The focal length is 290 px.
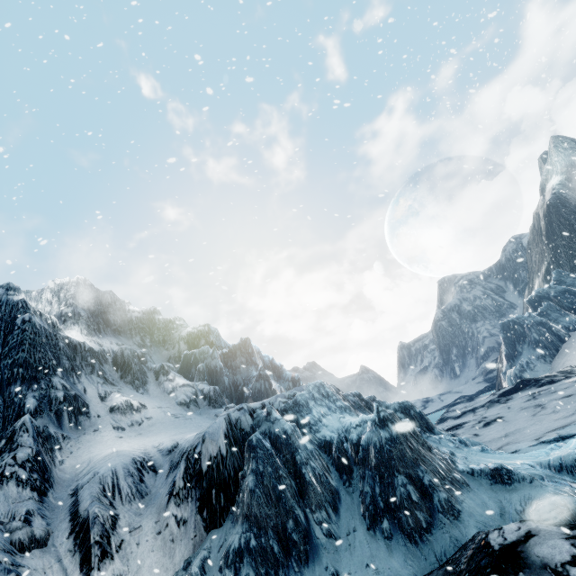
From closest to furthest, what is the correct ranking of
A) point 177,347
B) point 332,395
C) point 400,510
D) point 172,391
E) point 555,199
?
point 400,510 < point 332,395 < point 172,391 < point 177,347 < point 555,199

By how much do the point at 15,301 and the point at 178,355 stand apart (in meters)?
14.4

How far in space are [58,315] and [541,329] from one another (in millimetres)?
53697

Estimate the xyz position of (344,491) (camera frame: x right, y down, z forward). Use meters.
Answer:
(1.56, 5.65, 7.99)

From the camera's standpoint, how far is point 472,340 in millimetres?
74125

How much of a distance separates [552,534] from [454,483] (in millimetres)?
3637

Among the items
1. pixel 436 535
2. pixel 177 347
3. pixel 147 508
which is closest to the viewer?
pixel 436 535

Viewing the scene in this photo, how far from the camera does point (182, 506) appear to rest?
27.5ft

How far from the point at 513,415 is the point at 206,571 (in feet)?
66.3

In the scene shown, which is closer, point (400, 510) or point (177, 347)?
point (400, 510)

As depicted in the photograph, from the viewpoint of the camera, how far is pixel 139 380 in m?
23.1

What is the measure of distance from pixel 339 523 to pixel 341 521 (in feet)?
0.20

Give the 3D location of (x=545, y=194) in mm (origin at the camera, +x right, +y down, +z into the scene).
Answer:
(46221, -16697, 51625)

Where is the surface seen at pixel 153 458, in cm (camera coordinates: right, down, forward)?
(-550, 698, 1178)

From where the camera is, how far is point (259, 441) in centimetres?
898

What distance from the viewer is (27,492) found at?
8.57m

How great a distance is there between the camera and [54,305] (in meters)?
30.9

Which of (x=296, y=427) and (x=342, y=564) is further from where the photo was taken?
(x=296, y=427)

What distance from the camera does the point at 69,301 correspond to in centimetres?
3119

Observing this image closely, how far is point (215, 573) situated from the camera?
22.1 ft

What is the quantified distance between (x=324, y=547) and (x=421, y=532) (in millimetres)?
2254

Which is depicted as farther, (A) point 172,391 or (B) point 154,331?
(B) point 154,331

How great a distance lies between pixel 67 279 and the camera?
34125 millimetres
